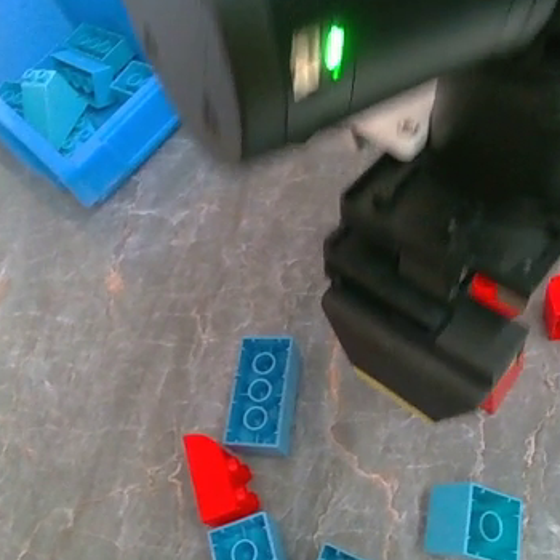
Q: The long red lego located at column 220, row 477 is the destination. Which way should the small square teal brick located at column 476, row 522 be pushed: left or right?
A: left
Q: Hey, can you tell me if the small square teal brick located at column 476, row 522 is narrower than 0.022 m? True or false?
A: false
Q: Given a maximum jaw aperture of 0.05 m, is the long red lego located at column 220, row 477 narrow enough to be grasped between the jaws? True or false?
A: true
